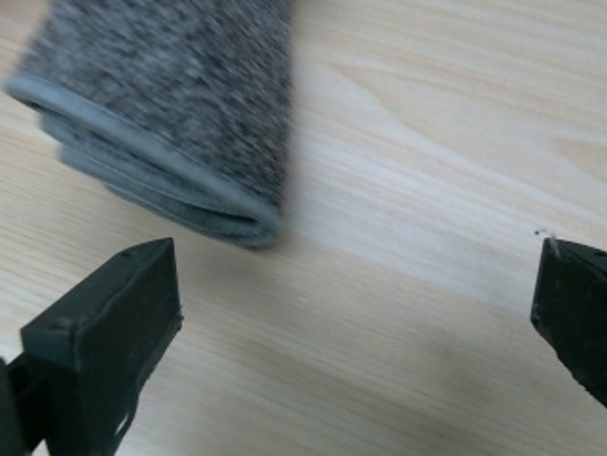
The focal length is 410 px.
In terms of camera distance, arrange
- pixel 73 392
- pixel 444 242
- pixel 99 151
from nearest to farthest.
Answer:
pixel 73 392
pixel 99 151
pixel 444 242

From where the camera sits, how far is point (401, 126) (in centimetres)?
14.8

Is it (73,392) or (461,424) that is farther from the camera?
(461,424)

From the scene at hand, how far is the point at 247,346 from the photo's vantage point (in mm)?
121

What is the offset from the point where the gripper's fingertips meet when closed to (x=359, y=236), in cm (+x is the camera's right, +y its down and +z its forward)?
(0.5, -0.6, 2.1)

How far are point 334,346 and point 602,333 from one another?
6.8 cm

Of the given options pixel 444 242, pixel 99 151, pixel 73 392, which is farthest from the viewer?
pixel 444 242

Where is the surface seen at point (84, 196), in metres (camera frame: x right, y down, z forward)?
(-0.074, -0.011, 0.142)

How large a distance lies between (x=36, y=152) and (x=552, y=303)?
167mm

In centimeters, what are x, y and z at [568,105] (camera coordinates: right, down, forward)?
(9.8, -4.5, 14.8)

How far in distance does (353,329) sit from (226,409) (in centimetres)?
4.2

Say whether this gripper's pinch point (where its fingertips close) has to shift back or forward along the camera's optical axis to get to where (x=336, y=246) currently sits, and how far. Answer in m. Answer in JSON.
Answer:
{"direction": "forward", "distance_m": 0.020}

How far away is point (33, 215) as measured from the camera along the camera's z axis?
5.52 inches

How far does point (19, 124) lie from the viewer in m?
0.154

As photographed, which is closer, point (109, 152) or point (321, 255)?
point (109, 152)

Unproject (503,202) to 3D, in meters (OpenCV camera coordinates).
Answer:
(0.067, -0.009, 0.135)

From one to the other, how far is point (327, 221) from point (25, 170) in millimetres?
107

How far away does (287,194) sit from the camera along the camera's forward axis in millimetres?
139

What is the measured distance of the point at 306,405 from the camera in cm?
11.4

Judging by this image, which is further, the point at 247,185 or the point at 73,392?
the point at 247,185

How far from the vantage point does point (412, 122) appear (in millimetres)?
148

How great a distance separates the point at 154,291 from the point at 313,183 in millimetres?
73

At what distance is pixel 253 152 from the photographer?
0.387ft

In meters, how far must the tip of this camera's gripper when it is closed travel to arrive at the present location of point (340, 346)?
0.027

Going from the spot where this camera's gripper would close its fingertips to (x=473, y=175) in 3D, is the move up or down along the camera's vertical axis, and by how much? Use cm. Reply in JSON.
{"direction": "up", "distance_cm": 2.6}

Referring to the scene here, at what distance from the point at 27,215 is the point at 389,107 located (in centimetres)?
13.1

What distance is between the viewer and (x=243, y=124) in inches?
4.66
